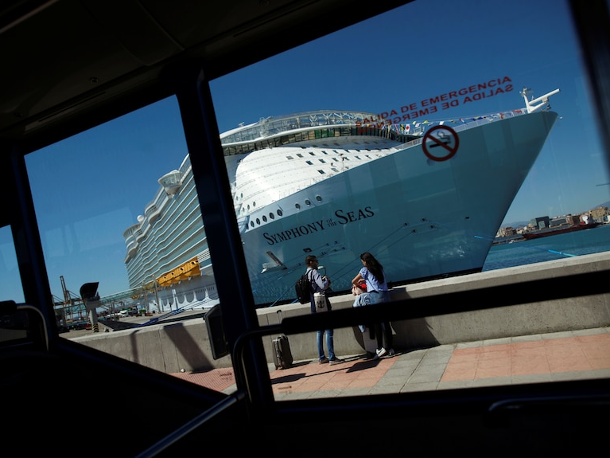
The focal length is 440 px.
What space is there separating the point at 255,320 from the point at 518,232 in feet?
6.98

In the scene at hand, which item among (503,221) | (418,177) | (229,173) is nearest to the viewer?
(229,173)

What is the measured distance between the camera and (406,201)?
17.4ft

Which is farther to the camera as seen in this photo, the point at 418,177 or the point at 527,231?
the point at 418,177

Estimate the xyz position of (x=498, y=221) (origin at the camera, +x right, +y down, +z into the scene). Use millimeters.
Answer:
(1600, -66, 3688)

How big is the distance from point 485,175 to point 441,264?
4.13 ft

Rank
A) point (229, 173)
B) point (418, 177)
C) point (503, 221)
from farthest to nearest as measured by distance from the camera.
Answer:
point (418, 177), point (503, 221), point (229, 173)

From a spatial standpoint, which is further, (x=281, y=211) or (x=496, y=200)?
(x=281, y=211)

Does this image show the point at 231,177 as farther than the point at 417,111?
No

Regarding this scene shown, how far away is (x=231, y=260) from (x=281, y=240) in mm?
1623

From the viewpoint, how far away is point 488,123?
389cm

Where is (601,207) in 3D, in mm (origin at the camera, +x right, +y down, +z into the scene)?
(1922, -139, 2902)

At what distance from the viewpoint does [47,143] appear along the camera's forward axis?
3.48 metres

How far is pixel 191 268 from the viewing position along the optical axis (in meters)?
3.23

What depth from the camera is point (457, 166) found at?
455 centimetres

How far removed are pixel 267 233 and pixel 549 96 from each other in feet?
8.15

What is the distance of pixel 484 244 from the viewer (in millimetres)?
4437

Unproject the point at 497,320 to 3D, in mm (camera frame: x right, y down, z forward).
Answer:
(1707, 812, 3952)

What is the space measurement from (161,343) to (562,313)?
12.3ft

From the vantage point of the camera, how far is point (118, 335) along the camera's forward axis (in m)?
4.32

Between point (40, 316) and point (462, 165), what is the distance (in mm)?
3981

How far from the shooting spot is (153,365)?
412 cm

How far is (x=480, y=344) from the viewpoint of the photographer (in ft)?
12.8
